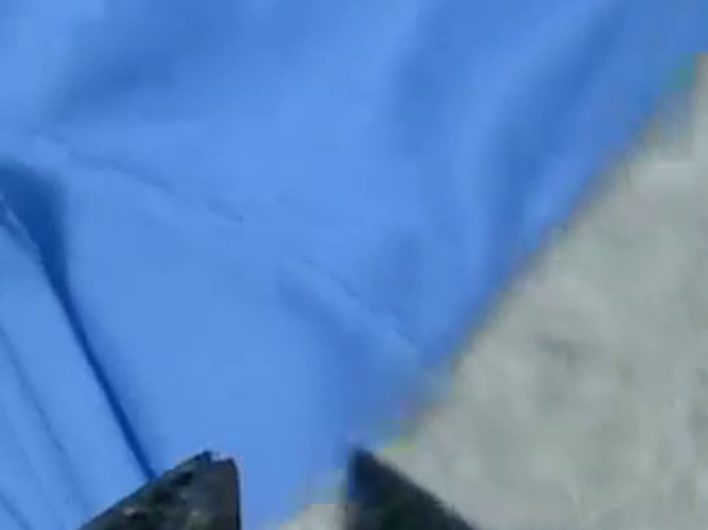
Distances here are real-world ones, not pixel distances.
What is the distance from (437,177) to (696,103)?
0.059m

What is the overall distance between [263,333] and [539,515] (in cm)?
7.6

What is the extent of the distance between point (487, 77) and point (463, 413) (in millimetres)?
69

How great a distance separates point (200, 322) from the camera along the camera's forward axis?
19.0 cm

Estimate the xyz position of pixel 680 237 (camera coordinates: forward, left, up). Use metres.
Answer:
(0.216, -0.069, 0.005)

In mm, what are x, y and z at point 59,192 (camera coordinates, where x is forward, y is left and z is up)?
(179, 54, 13)

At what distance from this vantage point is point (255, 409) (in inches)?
7.69

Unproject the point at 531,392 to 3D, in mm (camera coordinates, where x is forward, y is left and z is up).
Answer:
(212, -38, -27)

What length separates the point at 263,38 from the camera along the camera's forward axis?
0.186m

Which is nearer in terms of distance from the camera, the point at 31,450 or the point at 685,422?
the point at 31,450

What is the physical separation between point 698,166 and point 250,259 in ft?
0.319

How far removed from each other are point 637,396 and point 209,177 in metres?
0.105

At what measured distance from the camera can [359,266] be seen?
0.197 meters

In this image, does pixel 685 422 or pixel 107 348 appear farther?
pixel 685 422

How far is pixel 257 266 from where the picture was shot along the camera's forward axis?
192mm

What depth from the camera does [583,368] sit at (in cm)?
21.4

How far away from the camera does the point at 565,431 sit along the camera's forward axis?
21.5 centimetres

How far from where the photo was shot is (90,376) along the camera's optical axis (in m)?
0.185

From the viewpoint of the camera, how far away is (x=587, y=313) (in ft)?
0.698

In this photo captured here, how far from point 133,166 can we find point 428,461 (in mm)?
86
